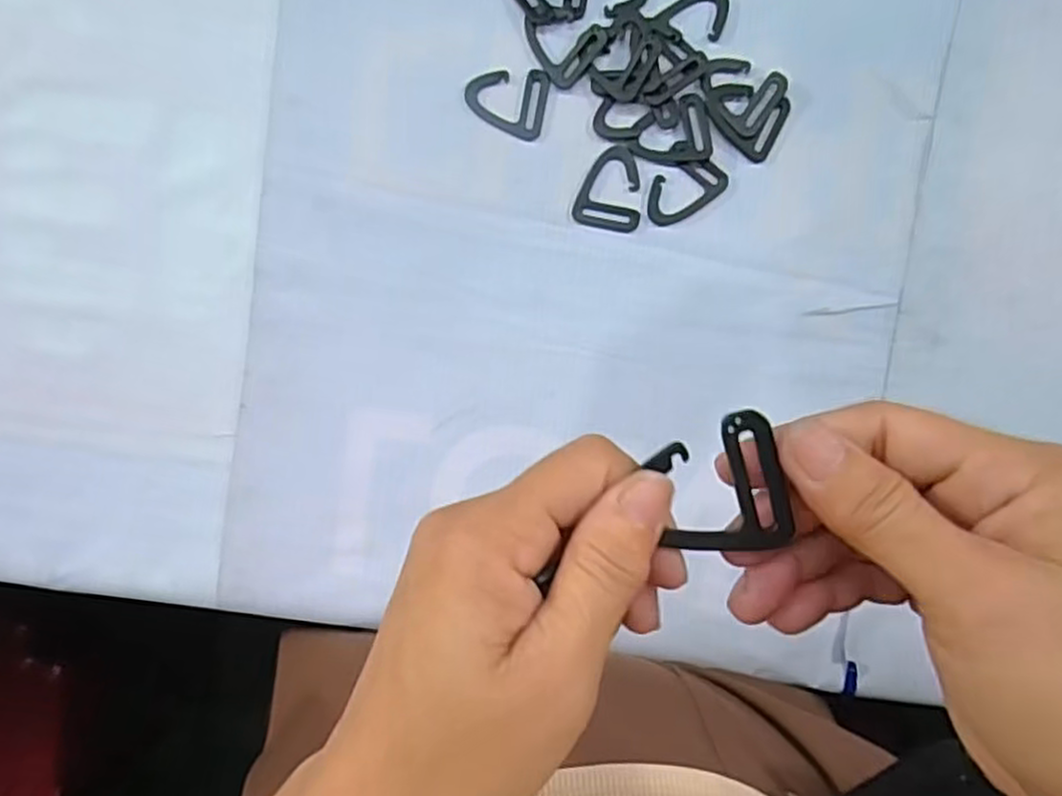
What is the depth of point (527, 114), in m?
0.389
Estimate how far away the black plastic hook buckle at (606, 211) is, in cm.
39.3
